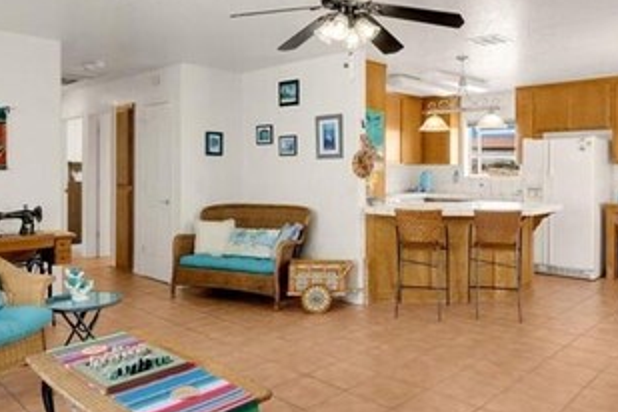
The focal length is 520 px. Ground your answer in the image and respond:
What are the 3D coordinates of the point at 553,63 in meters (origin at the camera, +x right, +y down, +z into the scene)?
(2.59, -1.52, 5.25)

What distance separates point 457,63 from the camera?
5.37 metres

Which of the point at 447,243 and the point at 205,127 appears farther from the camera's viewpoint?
the point at 205,127

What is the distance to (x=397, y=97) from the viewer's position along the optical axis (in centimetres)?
775

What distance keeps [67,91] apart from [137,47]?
3.41 metres

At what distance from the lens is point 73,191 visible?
839cm

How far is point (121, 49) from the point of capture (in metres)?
5.13

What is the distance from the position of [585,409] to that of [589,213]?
3.66 metres

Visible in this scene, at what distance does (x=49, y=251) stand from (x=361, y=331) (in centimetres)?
266

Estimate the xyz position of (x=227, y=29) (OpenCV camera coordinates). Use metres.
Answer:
(-0.67, -1.48, 4.27)

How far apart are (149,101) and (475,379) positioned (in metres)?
4.82

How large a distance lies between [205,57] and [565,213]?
14.6 feet

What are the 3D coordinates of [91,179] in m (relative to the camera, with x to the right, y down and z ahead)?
(-3.13, -0.42, 7.73)

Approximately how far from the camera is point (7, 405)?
306 centimetres

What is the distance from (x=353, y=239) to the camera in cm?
523

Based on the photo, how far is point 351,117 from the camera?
5155 mm

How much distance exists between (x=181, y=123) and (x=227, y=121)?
0.64 meters

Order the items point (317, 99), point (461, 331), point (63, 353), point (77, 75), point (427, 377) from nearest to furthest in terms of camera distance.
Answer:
point (63, 353), point (427, 377), point (461, 331), point (317, 99), point (77, 75)

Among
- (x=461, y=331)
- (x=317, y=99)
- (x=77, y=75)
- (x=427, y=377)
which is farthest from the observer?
(x=77, y=75)

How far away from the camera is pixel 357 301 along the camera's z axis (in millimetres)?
5192

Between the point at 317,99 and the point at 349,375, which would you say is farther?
the point at 317,99

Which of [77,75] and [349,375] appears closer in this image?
[349,375]

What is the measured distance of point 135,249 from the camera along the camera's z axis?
22.0 feet
